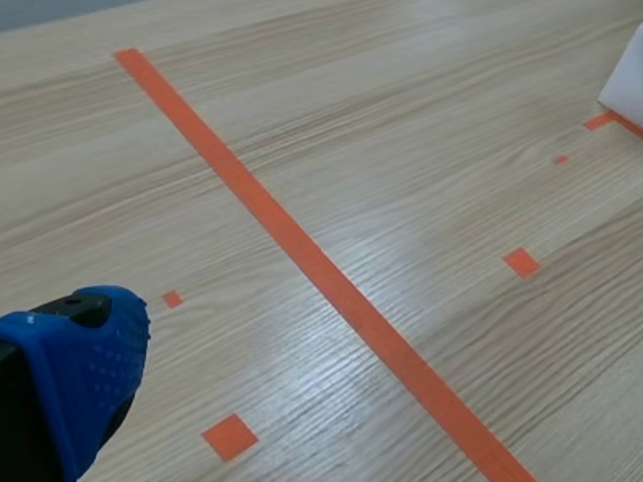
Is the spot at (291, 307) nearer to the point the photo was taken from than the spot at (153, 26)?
yes
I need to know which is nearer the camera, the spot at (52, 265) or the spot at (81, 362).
the spot at (81, 362)
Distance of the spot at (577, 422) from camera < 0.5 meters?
yes
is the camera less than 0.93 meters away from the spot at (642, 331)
yes
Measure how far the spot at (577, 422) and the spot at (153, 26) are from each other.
0.445 meters
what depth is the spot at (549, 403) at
0.338 meters
